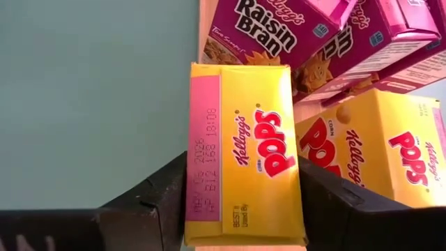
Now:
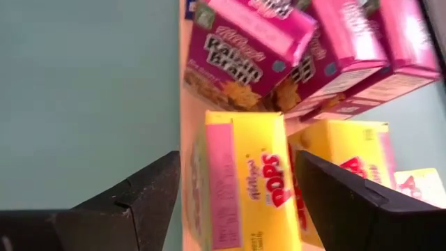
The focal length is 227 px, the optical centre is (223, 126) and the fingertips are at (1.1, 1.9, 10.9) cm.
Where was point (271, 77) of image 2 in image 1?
[308, 45]
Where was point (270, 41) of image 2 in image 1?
[313, 0]
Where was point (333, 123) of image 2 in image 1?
[382, 94]
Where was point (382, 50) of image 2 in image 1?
[434, 22]
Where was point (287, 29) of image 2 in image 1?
out of view
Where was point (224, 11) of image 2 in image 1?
out of view
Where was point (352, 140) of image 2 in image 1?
[403, 114]
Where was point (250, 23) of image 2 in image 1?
out of view
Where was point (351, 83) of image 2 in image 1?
[392, 59]
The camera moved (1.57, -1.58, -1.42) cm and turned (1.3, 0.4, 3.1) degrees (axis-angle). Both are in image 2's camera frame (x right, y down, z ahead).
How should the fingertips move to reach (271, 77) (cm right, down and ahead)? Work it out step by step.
Same point in image 1: (308, 45)
Lens distortion: small
With the camera's turn undone = (308, 45) rotated by (-1.3, -0.4, -3.1) degrees = (301, 47)
Disparity in x = 301 − 271 = 30 px
Pixels from centre = 301 − 223 = 78 px
Depth = (focal length × move right − pixels from centre × move ahead) ÷ disparity = (227 × 1.57 − 78 × (-1.42)) ÷ 30 = (356.39 − (-110.76)) ÷ 30 = 467.15 ÷ 30 = 15.6 cm
Right of the camera = (x − centre x) × depth ÷ focal length = (271 − 223) × 15.6 ÷ 227 = 3.3 cm
Down from the camera = (y − centre y) × depth ÷ focal length = (77 − 126) × 15.6 ÷ 227 = -3.4 cm
Offset = (right, down, depth) − fingertips = (3.3, -3.4, 15.6) − (1.1, 1.9, 10.9) = (2.2, -5.3, 4.7) cm
Between the fingers? no
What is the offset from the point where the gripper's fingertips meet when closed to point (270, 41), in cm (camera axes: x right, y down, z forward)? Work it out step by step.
Same point in image 1: (313, 0)
Lens distortion: small
With the camera's turn undone = (313, 0) rotated by (-1.3, -0.4, -3.1) degrees = (303, 2)
Disparity in y = 2 − 41 = -39 px
Pixels from centre = 2 − 126 = -124 px
Depth = (focal length × move down − pixels from centre × move ahead) ÷ disparity = (227 × (-1.58) − (-124) × (-1.42)) ÷ (-39) = (-358.66 − 176.08) ÷ (-39) = -534.74 ÷ (-39) = 13.7 cm
Right of the camera = (x − centre x) × depth ÷ focal length = (270 − 223) × 13.7 ÷ 227 = 2.8 cm
Down from the camera = (y − centre y) × depth ÷ focal length = (41 − 126) × 13.7 ÷ 227 = -5.1 cm
Offset = (right, down, depth) − fingertips = (2.8, -5.1, 13.7) − (1.1, 1.9, 10.9) = (1.7, -7.0, 2.8) cm
Between the fingers? no
